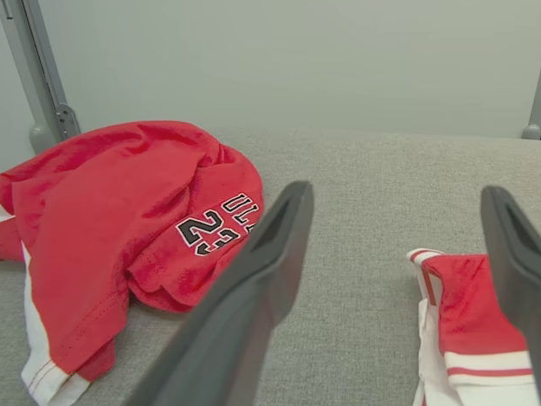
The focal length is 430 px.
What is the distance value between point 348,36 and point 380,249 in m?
0.592

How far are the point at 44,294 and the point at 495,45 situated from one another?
2.551 feet

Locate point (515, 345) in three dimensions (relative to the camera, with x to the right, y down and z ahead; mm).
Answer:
(129, 78, 205)

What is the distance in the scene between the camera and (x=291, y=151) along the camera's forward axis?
45.0cm

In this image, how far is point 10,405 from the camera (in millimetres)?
256

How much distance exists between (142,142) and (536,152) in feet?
1.298

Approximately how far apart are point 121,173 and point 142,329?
0.126 m

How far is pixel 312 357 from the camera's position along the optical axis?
0.245 m

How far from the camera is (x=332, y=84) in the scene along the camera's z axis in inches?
32.79

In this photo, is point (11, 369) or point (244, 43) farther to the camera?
point (244, 43)

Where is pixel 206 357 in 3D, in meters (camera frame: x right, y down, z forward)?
(-0.009, 0.023, 0.069)

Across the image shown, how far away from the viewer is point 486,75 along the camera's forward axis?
746 millimetres

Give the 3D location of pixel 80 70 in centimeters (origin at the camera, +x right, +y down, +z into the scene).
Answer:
(-37.0, -26.7, 94.1)

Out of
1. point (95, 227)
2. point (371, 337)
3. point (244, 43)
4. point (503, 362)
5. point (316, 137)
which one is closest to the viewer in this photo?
point (503, 362)

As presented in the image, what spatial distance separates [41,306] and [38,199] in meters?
0.103

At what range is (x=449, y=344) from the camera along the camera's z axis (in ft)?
0.686

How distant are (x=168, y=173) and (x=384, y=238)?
171mm

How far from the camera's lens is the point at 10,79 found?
2.604 feet

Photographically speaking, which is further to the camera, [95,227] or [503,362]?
[95,227]

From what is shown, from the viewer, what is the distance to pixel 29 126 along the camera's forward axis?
84.3 cm

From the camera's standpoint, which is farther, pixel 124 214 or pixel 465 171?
pixel 465 171

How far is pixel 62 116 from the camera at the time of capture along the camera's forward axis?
991 mm

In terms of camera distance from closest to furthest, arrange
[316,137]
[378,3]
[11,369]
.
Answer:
[11,369] < [316,137] < [378,3]
